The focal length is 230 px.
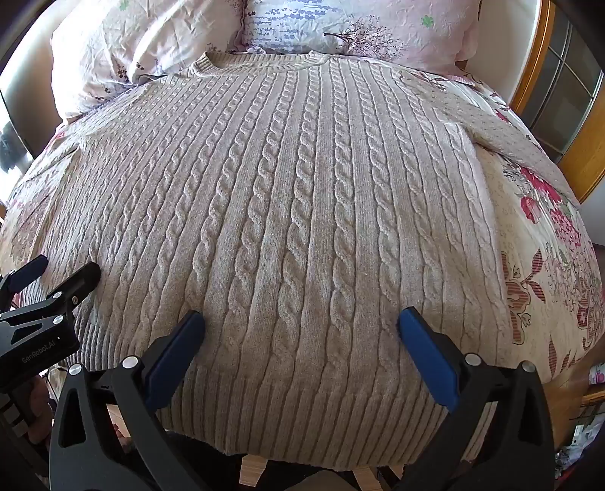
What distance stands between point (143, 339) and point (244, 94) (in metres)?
0.260

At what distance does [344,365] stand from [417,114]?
237mm

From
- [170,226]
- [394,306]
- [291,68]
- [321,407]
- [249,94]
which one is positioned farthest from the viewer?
[291,68]

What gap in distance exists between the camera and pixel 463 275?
114 mm

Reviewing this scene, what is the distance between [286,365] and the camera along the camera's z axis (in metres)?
0.095

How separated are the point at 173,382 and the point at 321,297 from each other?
0.078 m

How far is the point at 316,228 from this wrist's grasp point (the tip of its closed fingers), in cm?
4.7

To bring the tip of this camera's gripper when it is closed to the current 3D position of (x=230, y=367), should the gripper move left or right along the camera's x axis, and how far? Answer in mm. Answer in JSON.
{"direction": "left", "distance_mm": 34}

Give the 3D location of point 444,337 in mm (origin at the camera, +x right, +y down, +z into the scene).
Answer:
(57, 37, 76)

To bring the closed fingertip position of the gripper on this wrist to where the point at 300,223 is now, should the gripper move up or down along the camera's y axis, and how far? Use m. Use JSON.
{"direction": "up", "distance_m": 0.049}

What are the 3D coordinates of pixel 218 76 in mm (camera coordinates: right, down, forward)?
(-123, -248, 261)

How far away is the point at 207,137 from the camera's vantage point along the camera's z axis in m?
0.179

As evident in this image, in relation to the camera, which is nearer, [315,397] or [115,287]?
[315,397]

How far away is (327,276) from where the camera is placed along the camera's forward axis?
0.116 metres

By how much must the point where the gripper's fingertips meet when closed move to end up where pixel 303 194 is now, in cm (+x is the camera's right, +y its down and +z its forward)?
(0.0, -6.8, 1.4)

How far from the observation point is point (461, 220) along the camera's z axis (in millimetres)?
132

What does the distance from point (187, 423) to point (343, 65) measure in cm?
41.2

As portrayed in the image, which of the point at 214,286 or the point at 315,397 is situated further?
the point at 214,286

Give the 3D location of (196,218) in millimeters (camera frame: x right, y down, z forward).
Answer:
(-66, -17, 135)

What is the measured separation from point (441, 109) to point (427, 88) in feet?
0.206

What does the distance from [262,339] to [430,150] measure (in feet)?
0.615

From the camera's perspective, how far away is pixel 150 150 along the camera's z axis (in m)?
0.176

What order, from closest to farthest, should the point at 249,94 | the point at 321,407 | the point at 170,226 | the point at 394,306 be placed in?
the point at 321,407 < the point at 394,306 < the point at 170,226 < the point at 249,94

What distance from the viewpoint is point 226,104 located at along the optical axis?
211 mm

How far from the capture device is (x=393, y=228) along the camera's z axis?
130 millimetres

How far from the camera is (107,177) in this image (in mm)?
161
